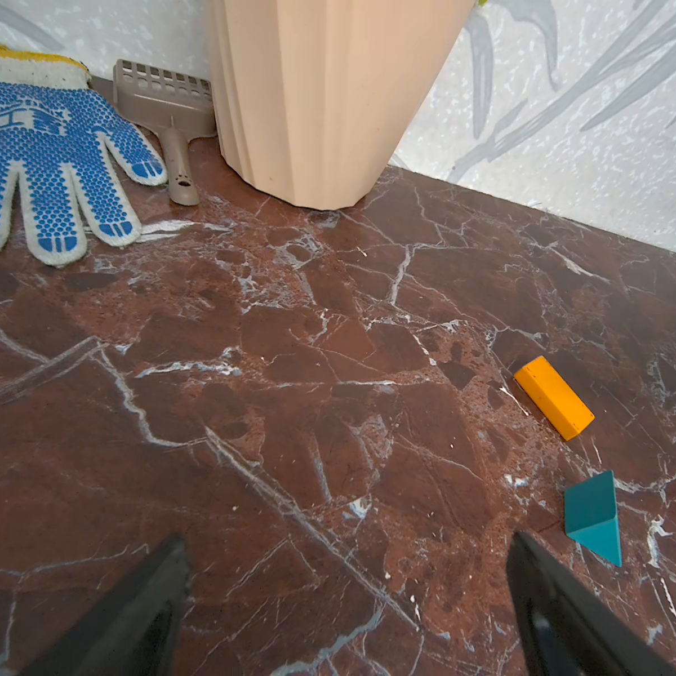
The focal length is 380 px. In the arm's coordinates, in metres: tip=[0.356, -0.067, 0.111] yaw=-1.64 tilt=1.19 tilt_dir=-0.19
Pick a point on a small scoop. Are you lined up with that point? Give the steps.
Small scoop: pixel (165, 118)
Where the gripper would land if lowered vertically: (272, 613)
Offset right in the picture ≈ -0.138 m
Offset up in the picture ≈ 0.329 m
Picture right, in the arm's axes = (cos(yaw), sin(yaw)) = (cos(-1.64), sin(-1.64)) = (-0.069, -0.998)
Picture up, in the arm's axes = (-sin(yaw), cos(yaw)) = (0.998, -0.069)
Move = offset right × picture right + offset up × picture up = -0.138 × (-0.069, -0.998) + 0.329 × (0.998, -0.069) = (0.338, 0.115) m
New position = tip + move = (0.356, -0.067) + (0.338, 0.115) = (0.694, 0.048) m
Length of the move = √(0.338² + 0.115²) = 0.357 m
Lined up (within 0.02 m)? 0.357 ≥ 0.02, so no
